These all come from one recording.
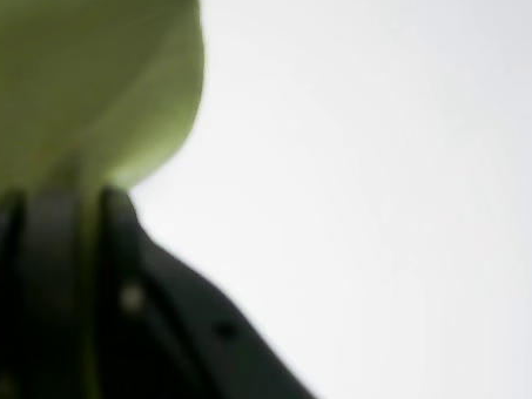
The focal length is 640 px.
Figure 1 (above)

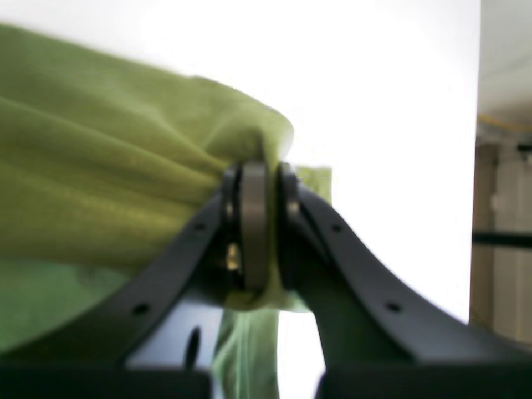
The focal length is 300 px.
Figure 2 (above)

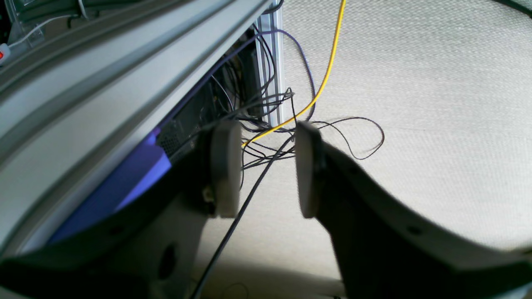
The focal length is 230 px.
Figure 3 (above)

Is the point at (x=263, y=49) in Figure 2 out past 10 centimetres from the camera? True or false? true
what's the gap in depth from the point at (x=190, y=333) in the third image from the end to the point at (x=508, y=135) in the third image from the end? 11.7 centimetres
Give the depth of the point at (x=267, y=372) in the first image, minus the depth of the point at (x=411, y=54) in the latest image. -37.2 centimetres
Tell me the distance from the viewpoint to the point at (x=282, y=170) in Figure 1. 17.3 centimetres
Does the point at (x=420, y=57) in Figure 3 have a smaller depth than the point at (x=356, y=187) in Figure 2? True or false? false
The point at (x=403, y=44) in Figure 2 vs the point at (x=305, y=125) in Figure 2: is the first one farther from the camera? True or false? true
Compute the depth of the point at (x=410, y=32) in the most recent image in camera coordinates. 42.6 centimetres
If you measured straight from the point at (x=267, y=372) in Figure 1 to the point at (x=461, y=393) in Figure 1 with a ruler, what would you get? 11.5 centimetres
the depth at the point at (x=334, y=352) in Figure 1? 16.7 centimetres
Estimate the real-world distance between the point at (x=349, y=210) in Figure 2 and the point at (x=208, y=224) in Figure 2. 14.9 centimetres
